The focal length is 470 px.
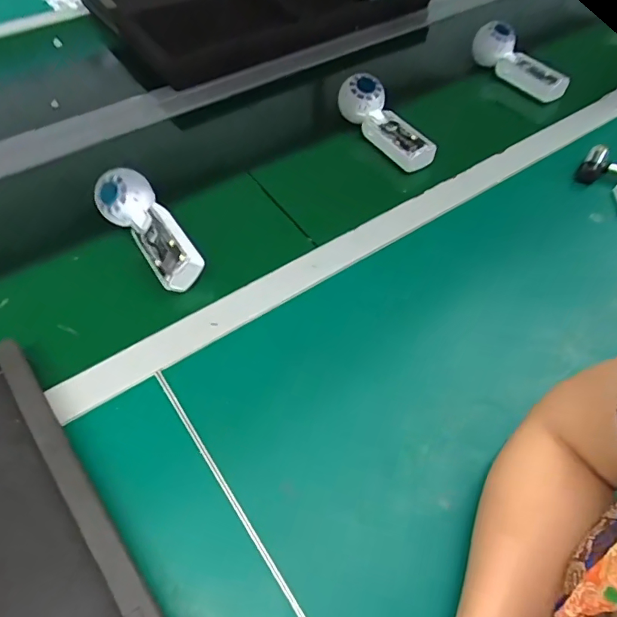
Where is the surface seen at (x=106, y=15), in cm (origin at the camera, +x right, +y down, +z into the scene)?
(-38.2, -55.4, 88.4)

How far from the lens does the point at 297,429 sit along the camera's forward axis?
1.348ft

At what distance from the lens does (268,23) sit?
102.4 centimetres

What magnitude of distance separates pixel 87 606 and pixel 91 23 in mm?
1044

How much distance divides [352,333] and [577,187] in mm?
378

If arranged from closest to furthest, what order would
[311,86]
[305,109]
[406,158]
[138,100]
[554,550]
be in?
1. [554,550]
2. [406,158]
3. [138,100]
4. [311,86]
5. [305,109]

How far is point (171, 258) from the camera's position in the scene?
49.2 cm

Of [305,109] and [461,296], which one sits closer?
[461,296]

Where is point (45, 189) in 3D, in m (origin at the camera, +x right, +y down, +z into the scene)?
(-0.403, -0.183, 0.716)

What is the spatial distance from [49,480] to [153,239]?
26.0 centimetres

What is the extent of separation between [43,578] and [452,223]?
0.512 m

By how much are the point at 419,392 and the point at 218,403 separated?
18.6 cm

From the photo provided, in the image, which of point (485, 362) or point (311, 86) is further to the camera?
point (311, 86)

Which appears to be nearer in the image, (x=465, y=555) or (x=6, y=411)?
(x=465, y=555)

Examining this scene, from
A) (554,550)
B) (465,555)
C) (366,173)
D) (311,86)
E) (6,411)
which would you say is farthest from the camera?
(311,86)

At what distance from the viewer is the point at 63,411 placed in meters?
0.414

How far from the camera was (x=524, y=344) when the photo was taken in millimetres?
475

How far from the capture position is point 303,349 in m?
0.473

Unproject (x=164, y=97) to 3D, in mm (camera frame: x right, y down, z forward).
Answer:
(-240, -352, 783)

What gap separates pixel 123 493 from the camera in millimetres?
376

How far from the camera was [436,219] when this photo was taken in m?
0.556

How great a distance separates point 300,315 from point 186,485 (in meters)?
0.198

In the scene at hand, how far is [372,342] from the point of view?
480 mm
